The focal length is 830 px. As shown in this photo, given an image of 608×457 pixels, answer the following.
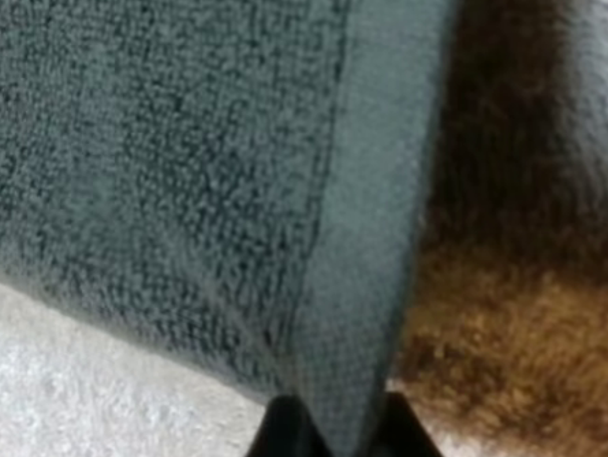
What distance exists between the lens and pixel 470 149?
0.115m

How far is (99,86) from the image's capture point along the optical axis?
0.141m

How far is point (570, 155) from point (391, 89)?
0.026 meters

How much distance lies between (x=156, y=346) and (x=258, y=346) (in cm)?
2.8

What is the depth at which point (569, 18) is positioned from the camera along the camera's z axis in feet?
0.347

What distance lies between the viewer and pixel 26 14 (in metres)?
0.148

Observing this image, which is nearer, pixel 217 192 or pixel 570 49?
pixel 570 49

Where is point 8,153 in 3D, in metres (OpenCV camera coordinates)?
(-0.056, -0.014, 0.159)

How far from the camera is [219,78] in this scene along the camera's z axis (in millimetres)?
125

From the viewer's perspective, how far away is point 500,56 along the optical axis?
0.366 ft

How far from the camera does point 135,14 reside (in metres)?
0.133

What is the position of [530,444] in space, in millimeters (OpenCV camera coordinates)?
(35, 33, 131)

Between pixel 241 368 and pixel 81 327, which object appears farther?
pixel 81 327

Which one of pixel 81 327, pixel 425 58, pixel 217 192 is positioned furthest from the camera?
pixel 81 327

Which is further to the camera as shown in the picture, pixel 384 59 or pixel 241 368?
pixel 241 368

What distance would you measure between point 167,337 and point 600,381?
0.069 meters

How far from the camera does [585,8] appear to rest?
10.4 centimetres

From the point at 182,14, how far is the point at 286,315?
4.9 centimetres

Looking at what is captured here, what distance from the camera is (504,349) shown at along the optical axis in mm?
127

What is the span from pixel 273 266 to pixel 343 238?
14 millimetres

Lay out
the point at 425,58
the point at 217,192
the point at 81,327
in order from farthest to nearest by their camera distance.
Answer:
the point at 81,327
the point at 217,192
the point at 425,58

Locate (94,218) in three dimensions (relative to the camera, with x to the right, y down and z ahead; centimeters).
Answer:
(-3.7, -0.2, 14.7)

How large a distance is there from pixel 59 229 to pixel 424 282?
6.8 centimetres
